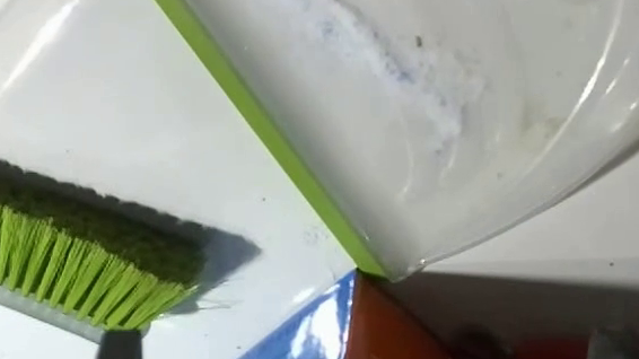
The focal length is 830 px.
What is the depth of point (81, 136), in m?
0.407
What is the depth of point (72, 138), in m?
0.409
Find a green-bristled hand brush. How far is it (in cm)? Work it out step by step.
Pixel: (51, 242)
Opposite edges: (39, 300), (79, 189)
Span in pixels = sqrt((79 - 39)^2 + (300 - 189)^2) = 118 px
Physical span ≈ 6.1 cm
Distance = focal length * physical span / span in pixels = 830 * 6.1 / 118 = 42.9 cm
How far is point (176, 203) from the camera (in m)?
0.413
